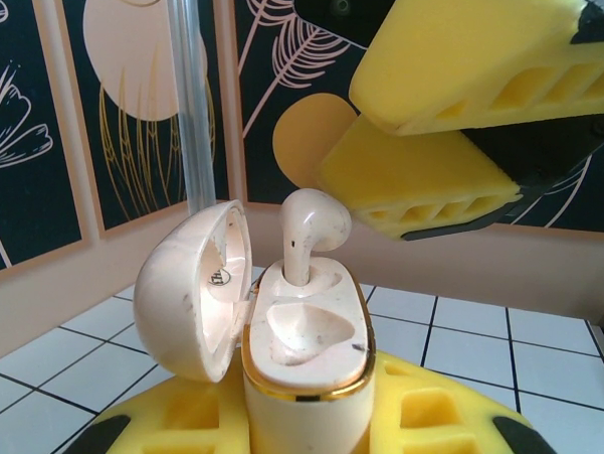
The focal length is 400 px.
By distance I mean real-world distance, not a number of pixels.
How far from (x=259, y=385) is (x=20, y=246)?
58.1 cm

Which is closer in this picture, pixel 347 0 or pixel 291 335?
pixel 291 335

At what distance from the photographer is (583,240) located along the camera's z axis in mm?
593

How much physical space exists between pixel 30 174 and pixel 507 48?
0.598 metres

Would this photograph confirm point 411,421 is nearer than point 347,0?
Yes

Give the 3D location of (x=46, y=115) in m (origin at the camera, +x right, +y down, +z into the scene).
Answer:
(-0.345, -0.151, 0.529)

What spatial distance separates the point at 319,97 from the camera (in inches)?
27.22

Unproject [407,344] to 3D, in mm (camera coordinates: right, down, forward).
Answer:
(137, 153, 516)

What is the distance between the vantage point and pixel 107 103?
0.616 metres

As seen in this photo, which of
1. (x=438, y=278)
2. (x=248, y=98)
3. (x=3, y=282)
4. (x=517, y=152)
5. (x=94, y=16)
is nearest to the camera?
(x=517, y=152)

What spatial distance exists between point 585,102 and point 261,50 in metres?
0.691

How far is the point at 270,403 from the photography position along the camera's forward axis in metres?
0.061

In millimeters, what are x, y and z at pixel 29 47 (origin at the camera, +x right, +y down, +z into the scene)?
(-349, -229, 501)

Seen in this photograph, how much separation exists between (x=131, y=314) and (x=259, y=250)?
300mm

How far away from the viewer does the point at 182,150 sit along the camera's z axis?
79.1 cm

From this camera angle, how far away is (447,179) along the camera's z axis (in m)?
0.117

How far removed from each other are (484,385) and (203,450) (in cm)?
45.9

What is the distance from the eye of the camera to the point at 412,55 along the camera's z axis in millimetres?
76

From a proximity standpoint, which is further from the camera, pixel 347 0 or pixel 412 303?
pixel 412 303

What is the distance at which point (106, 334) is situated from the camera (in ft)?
1.802

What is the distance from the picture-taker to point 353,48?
0.649m

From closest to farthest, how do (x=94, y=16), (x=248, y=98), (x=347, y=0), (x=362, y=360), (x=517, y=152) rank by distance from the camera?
(x=362, y=360) < (x=517, y=152) < (x=347, y=0) < (x=94, y=16) < (x=248, y=98)

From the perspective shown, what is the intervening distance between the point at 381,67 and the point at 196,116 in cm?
75.4
